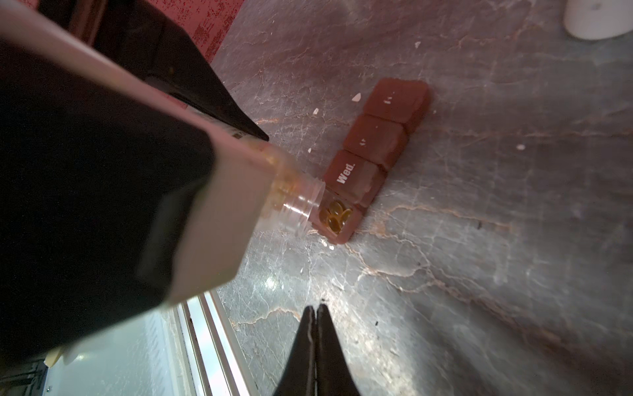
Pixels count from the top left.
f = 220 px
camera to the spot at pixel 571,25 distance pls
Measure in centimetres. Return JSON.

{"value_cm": 12}

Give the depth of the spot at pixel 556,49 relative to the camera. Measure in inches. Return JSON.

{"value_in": 5}

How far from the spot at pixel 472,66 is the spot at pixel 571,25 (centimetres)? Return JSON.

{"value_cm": 4}

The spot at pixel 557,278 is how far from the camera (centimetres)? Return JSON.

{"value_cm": 10}

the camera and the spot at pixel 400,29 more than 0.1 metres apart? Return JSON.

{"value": true}

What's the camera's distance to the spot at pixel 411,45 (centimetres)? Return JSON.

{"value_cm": 19}

